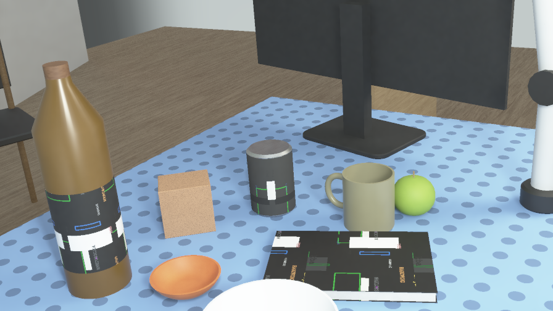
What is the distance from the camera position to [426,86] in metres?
1.163

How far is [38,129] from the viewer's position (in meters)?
0.761

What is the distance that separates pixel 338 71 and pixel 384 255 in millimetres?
550

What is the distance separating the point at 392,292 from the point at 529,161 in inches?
20.07

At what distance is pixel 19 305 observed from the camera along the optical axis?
2.747 ft

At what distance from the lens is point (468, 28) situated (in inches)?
41.89

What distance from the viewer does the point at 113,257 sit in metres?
0.833

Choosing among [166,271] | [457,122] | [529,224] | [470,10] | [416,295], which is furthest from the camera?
[457,122]

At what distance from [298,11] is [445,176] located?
1.587 ft

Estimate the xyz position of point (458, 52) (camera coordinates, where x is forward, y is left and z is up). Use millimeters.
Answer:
(1092, -317, 179)

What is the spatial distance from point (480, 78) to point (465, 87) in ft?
0.111

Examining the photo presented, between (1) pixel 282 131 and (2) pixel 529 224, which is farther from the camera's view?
(1) pixel 282 131

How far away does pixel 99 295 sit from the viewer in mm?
839

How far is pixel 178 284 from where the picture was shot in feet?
2.786

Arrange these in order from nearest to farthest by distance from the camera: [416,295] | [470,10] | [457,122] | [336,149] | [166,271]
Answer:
[416,295] < [166,271] < [470,10] < [336,149] < [457,122]

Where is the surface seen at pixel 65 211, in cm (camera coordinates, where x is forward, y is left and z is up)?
(79.1, 26.6, -7.1)

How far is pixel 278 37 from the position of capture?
1.409 m

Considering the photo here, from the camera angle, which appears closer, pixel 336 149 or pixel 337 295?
pixel 337 295

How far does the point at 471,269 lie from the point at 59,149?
0.553 meters

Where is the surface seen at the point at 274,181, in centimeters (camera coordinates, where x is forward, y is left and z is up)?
(98.9, 0.3, -4.0)

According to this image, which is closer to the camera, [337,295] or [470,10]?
[337,295]

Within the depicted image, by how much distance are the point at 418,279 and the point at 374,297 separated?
6.2 centimetres

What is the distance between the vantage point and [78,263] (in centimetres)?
81.9
